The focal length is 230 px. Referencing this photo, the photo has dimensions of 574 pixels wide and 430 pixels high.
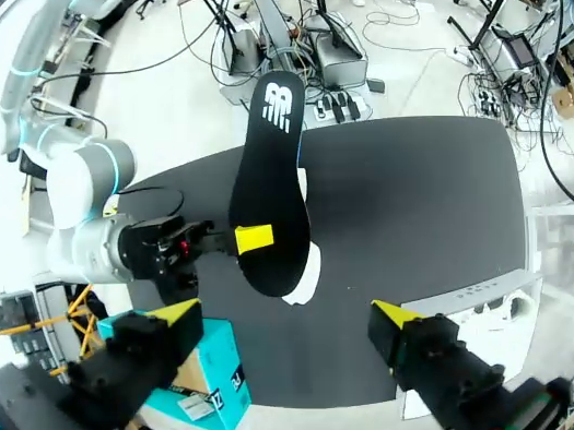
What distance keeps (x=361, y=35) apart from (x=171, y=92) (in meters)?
1.551

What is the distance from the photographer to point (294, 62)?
1.093m

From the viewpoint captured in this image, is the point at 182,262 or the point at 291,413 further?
the point at 291,413

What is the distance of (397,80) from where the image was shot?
45.30 inches

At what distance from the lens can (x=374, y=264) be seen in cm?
44.9

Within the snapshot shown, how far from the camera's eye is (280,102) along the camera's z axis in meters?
0.230

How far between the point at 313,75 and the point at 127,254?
123.9 cm

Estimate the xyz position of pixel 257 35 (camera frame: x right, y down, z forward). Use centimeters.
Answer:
(-17.2, -110.2, 108.2)

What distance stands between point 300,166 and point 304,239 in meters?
0.278

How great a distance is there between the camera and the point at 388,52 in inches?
45.60

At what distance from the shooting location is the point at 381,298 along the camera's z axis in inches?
17.40

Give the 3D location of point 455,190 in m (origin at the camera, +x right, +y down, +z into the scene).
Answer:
(0.375, -0.059, 0.412)

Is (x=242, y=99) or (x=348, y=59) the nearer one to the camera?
(x=348, y=59)

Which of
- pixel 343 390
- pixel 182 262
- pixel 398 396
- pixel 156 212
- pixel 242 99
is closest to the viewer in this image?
pixel 182 262

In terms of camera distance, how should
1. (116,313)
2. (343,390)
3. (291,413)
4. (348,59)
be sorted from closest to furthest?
(343,390)
(348,59)
(291,413)
(116,313)

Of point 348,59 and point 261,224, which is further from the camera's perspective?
point 348,59

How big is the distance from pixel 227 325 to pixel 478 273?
618mm

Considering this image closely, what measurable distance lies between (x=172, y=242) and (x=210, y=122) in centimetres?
143.3

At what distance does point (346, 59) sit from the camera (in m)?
0.895

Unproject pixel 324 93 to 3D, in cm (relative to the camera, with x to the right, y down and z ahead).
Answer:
(20.2, -66.0, 111.2)

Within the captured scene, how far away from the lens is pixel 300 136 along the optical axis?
0.232 metres

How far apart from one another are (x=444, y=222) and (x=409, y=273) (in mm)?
137

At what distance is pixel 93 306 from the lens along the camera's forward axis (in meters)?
1.660
